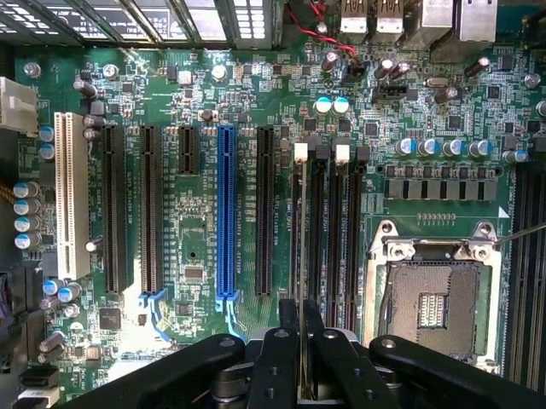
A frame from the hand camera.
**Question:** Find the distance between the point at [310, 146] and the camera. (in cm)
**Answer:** The camera is 17.3 cm from the point at [310, 146].

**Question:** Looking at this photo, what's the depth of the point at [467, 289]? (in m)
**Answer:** The camera is 0.186 m from the point at [467, 289].

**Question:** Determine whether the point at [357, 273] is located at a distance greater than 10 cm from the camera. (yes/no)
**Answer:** yes

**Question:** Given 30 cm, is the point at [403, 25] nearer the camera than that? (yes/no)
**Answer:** yes

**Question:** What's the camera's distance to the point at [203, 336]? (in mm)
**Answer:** I'd say 190 mm.

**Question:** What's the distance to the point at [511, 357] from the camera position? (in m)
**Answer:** Around 0.190 m.

